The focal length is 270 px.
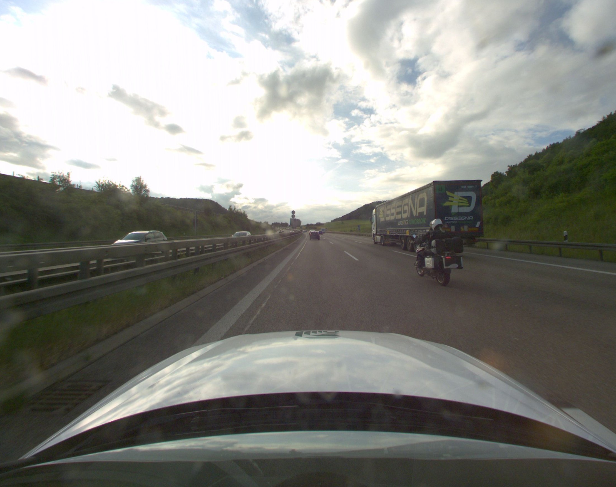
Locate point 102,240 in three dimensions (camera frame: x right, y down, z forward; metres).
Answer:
(-20.01, -0.27, 26.87)

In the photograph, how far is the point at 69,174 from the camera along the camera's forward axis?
34.3m

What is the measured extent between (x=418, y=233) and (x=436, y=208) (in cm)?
314

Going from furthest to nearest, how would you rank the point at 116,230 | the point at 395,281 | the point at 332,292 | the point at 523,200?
the point at 116,230 > the point at 523,200 > the point at 395,281 > the point at 332,292

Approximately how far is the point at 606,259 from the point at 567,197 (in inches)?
638

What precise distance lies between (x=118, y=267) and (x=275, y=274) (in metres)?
4.64

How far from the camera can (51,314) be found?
3433 mm

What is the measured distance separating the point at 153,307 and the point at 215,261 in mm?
3758

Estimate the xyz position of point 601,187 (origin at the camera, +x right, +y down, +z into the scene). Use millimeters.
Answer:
(26386, -4961, 23360)

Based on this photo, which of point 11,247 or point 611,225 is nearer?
point 11,247

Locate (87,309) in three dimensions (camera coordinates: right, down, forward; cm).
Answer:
(-326, 96, 413)

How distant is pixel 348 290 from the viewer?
22.6 feet

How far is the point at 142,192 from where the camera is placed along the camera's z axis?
162ft

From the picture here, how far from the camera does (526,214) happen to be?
88.4 feet

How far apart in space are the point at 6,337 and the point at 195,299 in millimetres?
3260

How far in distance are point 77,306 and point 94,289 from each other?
11.4 inches

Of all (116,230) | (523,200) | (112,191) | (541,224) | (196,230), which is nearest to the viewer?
(541,224)

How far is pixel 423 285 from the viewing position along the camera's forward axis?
732 centimetres

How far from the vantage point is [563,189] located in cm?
2626

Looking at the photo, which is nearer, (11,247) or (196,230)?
(11,247)

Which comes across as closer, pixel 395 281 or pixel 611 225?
pixel 395 281

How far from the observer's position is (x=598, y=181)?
23128 mm

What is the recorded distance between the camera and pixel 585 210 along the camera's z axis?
20.7 metres
